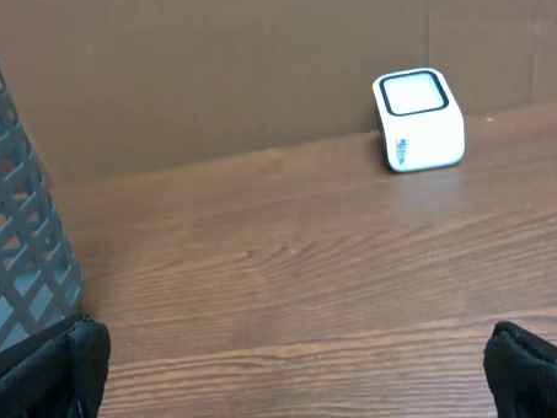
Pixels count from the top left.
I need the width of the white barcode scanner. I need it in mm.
90 millimetres
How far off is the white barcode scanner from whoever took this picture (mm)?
460 millimetres
